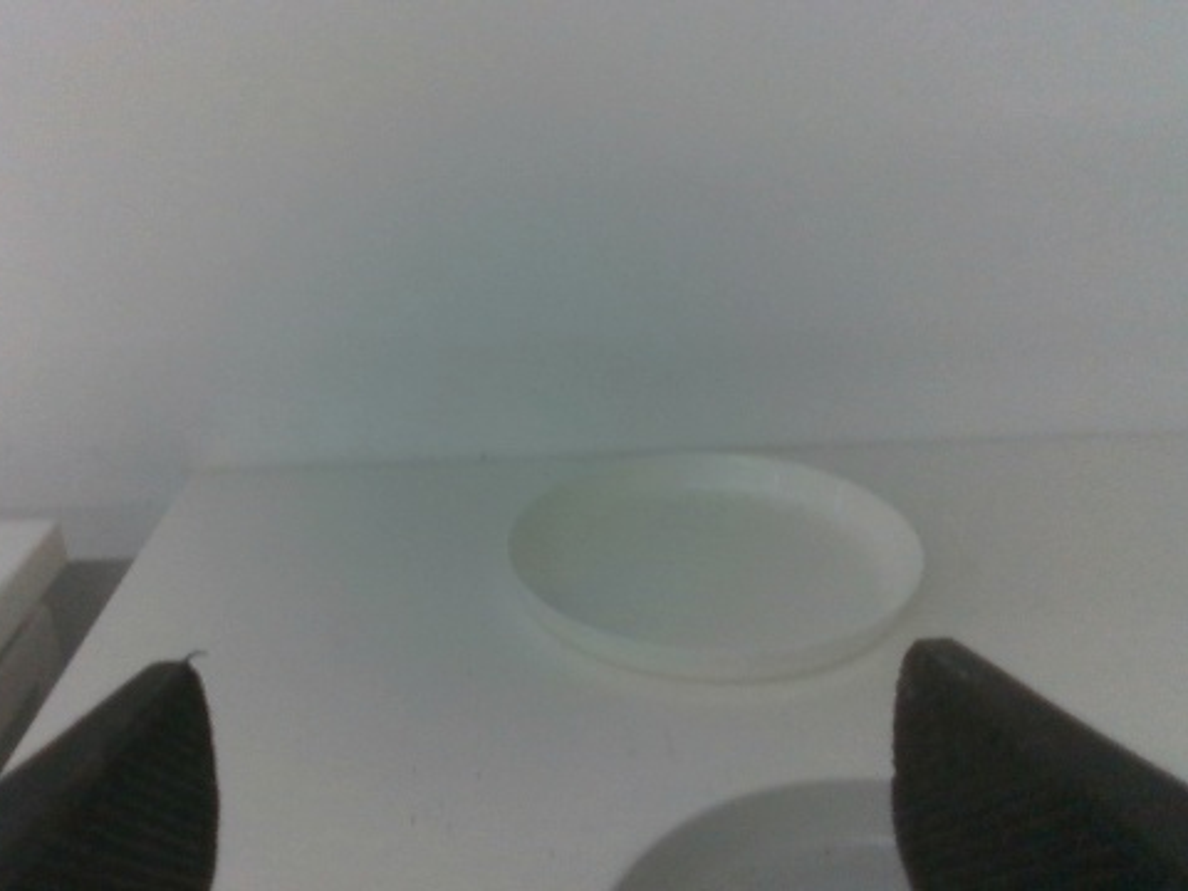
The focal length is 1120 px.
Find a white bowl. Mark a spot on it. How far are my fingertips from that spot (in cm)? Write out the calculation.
Where the fingertips would meet: at (553, 738), depth: about 11.9 cm
White bowl: at (718, 568), depth: about 55.1 cm
Forward = object depth - fingertip depth = 55.1 - 11.9 = 43.2 cm
Right of the fingertips: about 9.6 cm
Down from the fingertips: about 2.9 cm
Total distance = sqrt(forward^2 + right^2 + down^2) = sqrt(43.2^2 + 9.6^2 + 2.9^2) = 44.3 cm
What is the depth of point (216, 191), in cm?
59.6
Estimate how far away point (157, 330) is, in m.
0.631
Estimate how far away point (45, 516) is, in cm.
68.1
